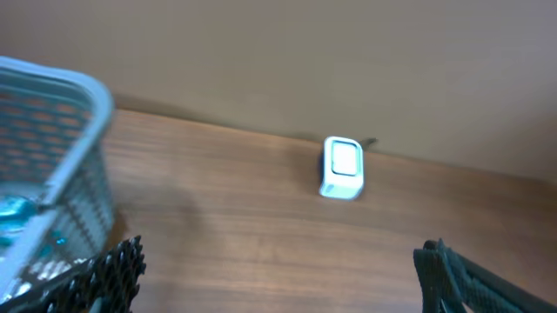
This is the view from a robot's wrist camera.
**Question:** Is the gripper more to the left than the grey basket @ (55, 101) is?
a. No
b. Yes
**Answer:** a

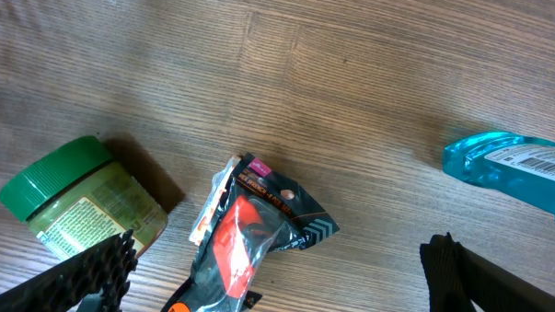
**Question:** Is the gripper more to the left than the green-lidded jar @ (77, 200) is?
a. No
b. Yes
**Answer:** a

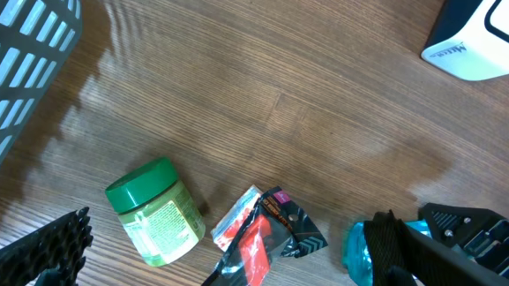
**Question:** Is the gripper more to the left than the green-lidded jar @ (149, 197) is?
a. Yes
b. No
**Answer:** b

